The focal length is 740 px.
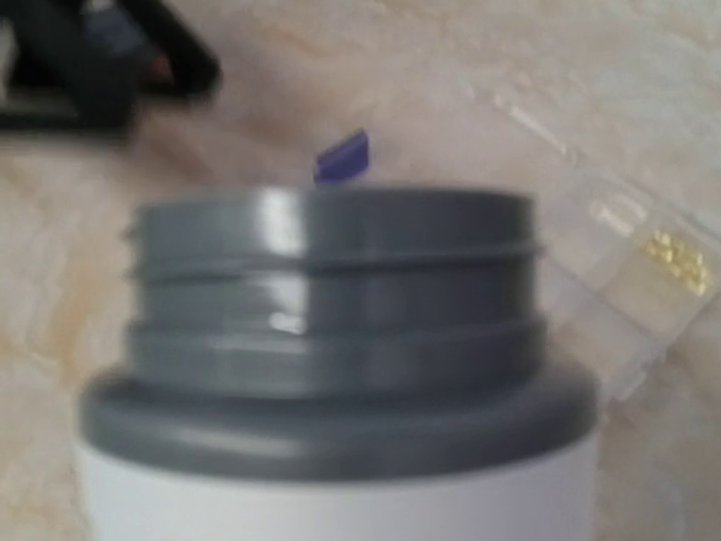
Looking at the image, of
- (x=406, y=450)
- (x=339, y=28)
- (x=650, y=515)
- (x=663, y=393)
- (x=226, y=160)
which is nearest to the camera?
(x=406, y=450)

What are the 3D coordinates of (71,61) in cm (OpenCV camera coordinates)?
(-6.5, -4.8, 15.8)

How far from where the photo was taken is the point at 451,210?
0.205 ft

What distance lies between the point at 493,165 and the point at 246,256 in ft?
0.787

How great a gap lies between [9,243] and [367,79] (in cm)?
17.2

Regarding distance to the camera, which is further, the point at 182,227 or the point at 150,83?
the point at 150,83

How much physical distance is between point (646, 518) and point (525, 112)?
0.567 feet

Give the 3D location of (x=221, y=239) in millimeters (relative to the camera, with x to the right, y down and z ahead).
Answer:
(-12, -3, 62)

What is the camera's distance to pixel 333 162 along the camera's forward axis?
0.278 meters

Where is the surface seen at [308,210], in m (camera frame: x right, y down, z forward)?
(-0.004, -0.005, 0.060)

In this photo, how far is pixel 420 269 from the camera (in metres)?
0.061

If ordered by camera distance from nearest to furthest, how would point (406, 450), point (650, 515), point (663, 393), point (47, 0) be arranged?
point (406, 450) < point (47, 0) < point (650, 515) < point (663, 393)

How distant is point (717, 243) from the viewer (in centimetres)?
25.6

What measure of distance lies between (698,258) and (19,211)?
0.902 ft

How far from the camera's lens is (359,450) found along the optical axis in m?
0.051

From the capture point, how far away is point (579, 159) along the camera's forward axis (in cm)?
28.7

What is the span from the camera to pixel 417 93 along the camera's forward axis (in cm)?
31.9

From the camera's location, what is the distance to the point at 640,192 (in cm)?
27.3

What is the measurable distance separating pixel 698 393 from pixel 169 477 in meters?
0.210

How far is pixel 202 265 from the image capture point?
0.062 metres

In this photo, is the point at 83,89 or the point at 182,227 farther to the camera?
the point at 83,89

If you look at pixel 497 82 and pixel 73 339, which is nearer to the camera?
pixel 73 339

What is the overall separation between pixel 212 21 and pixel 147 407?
34.9 cm
